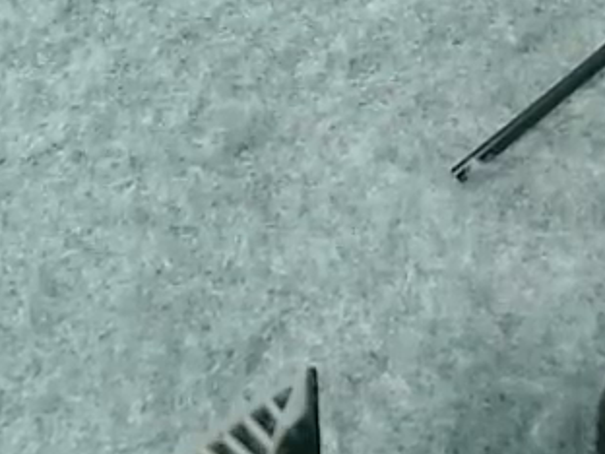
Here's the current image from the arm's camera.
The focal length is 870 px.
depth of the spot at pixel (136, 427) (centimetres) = 19.0
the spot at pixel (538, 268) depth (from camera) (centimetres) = 17.5
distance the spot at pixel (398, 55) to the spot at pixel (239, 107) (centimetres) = 4.1
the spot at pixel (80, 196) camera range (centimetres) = 22.1
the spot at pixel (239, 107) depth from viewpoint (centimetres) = 21.7
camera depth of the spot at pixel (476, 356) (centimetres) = 17.2
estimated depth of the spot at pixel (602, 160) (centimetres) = 18.0
